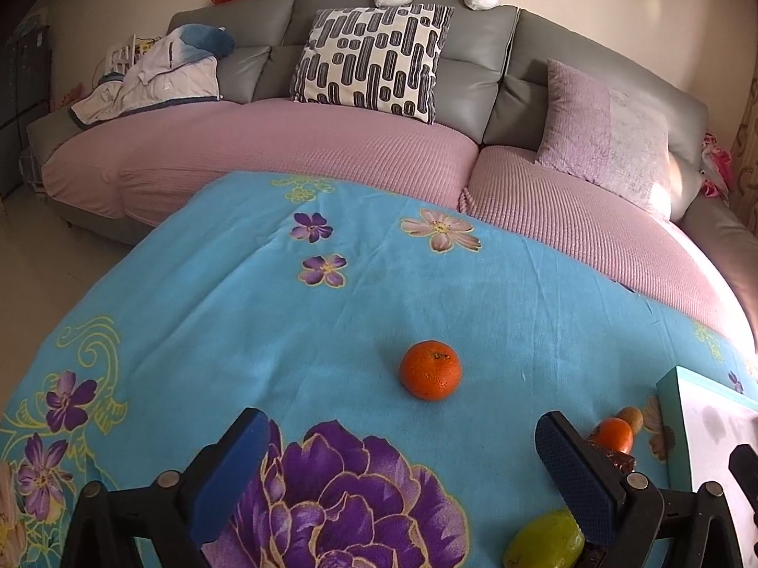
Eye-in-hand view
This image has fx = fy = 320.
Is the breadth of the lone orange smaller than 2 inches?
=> Yes
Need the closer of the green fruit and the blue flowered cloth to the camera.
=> green fruit
